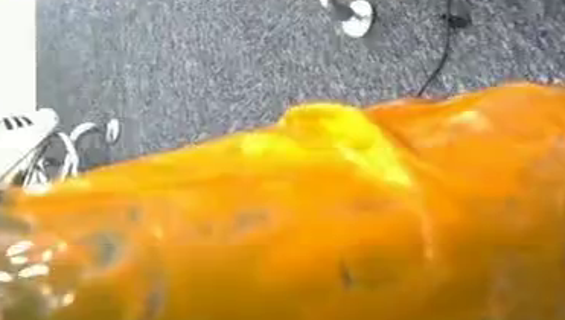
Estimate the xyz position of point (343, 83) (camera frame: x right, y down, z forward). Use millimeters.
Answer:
(64, -84, 706)

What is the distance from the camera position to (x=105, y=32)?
111.1 centimetres

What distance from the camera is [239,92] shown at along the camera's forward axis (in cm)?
82.5

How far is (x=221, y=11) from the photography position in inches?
34.69

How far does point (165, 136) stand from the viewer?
0.927m

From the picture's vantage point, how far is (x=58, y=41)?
1.239 meters

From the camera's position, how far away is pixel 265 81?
2.600 ft

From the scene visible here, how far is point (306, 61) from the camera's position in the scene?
29.50 inches

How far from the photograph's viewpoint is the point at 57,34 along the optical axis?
124.5 cm

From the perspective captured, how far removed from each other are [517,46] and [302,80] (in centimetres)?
25.1

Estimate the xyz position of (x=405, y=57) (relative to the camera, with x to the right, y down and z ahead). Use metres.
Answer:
(0.122, -0.103, 0.653)

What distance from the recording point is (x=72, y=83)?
1.167 m

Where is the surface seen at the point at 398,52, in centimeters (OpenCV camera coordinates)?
(11.5, -10.9, 66.0)
